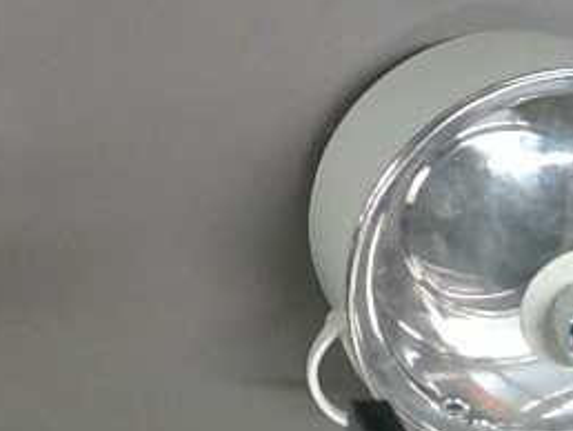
Query: Say which is more distant from the camera: the spot at pixel (543, 96) or the spot at pixel (89, 216).
Result: The spot at pixel (89, 216).
Query: Say which is more distant from the camera: the spot at pixel (245, 398) or the spot at pixel (118, 78).
Result: The spot at pixel (245, 398).
Query: Is the gap between the camera and the spot at pixel (296, 349) smaller than 1000 millimetres?
Result: Yes.
Query: Tell me how far it is between the spot at pixel (296, 349) and the spot at pixel (543, 96). No need to be exact.
Result: 263 millimetres.
Query: Depth reading at the spot at pixel (303, 221)? No need to be exact.
Result: 618 millimetres.
Query: Compute the norm of the vector from the spot at pixel (89, 216) to the spot at pixel (303, 221). No need to be exact.
Result: 149 millimetres.
Query: Find the distance between the spot at pixel (114, 252) and the camera. No need to be exact.
Result: 605 millimetres.
Query: Judging from the image, how far is the spot at pixel (118, 78) from the spot at pixel (114, 252)? No need to be exact.
Result: 125 millimetres.
